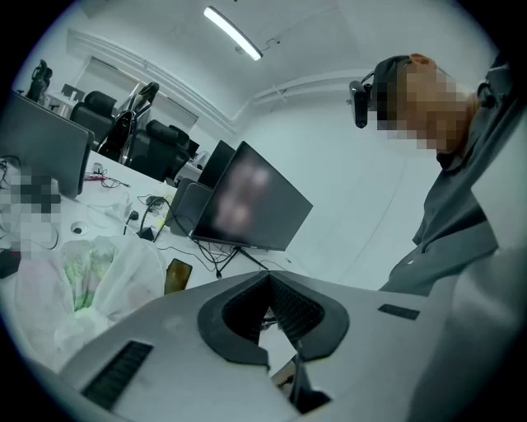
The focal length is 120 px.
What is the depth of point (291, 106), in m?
1.971
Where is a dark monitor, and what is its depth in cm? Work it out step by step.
Position in the image: (252, 198)
Edge pixels: (235, 245), (278, 171)
Size in pixels = √((278 − 235)² + (245 − 171)²) = 86 px
Real size ≈ 35.9 cm
Distance = focal length × real size / size in pixels = 120 × 35.9 / 86 = 50.1 cm
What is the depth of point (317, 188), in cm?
119.1
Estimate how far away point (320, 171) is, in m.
1.225
